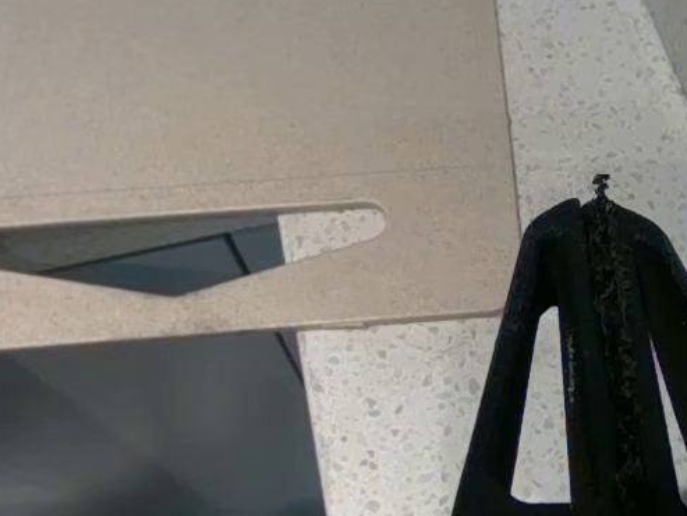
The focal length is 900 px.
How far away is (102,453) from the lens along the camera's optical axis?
1.911 ft

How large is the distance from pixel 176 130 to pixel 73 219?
52mm

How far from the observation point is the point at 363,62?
37.7 cm

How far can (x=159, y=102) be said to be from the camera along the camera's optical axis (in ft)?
1.24

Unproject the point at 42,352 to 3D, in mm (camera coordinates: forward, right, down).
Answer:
(330, -101, 32)

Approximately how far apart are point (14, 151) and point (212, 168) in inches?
3.03

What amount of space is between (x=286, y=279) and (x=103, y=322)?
0.06 metres

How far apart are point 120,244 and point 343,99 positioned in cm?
10.2

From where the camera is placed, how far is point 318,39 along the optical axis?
0.39 meters

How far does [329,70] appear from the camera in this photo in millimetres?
377

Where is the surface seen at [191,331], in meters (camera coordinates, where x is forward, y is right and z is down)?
(0.325, -0.051, 0.025)

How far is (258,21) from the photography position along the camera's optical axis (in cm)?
39.4

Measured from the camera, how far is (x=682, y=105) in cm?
35.5

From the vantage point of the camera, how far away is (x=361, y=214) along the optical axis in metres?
0.34
